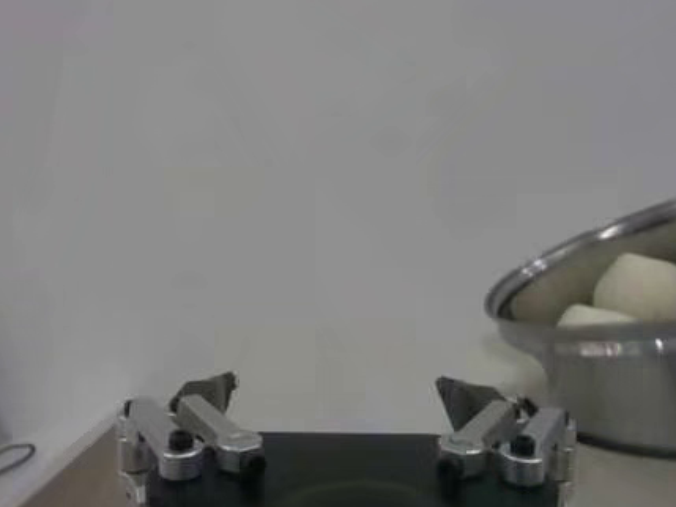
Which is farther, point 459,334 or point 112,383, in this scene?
point 112,383

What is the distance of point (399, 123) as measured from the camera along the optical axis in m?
0.654

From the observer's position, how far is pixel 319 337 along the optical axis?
69.2cm

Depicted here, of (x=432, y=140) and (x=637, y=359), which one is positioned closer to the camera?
(x=637, y=359)

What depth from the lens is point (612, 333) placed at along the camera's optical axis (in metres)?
0.261

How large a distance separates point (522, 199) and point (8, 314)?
2.403ft

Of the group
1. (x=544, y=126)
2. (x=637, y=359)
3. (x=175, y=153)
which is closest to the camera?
(x=637, y=359)

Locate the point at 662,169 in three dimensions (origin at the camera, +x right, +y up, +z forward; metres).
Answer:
(0.383, 0.099, 0.624)

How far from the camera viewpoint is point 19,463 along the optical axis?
57.0cm

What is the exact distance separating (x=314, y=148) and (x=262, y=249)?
0.149m

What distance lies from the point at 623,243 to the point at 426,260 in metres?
0.251

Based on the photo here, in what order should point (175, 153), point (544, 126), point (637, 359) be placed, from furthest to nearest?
1. point (175, 153)
2. point (544, 126)
3. point (637, 359)

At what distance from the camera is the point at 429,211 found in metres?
0.660

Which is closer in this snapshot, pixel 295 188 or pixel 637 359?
pixel 637 359

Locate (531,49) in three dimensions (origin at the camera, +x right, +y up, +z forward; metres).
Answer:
(0.231, 0.244, 0.628)

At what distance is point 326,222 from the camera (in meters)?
0.676

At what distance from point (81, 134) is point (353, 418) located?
54.1 centimetres

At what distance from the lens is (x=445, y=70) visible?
0.642m

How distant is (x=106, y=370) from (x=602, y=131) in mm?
727

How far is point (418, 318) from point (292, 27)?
40.7 centimetres

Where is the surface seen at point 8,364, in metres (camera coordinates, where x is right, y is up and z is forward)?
(-0.489, -0.164, 0.743)

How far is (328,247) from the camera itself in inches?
26.73

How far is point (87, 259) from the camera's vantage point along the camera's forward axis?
71.7 cm
